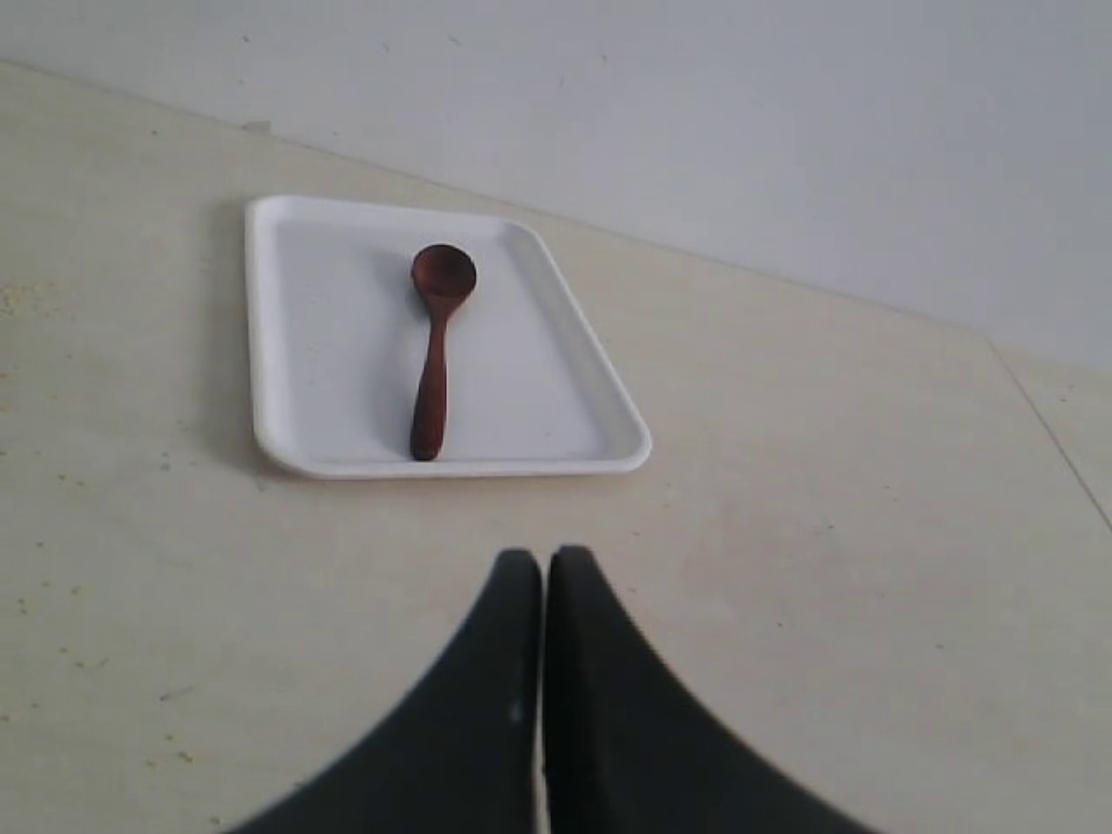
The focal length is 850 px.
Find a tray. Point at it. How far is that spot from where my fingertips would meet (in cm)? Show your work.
Where the fingertips would meet: at (548, 607), depth ≈ 12.0 cm
Tray: at (539, 400), depth ≈ 47.0 cm
Ahead = object depth − fingertip depth = 47.0 − 12.0 = 35.0 cm
Right of the fingertips ≈ -0.7 cm
Down from the fingertips ≈ -2.1 cm
Total distance = √(ahead² + right² + down²) = √(35.0² + (-0.7)² + (-2.1)²) = 35.1 cm
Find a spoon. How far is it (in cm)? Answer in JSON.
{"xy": [442, 270], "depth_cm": 52.7}
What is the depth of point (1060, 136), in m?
0.599
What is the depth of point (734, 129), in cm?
61.9
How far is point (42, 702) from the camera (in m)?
0.272
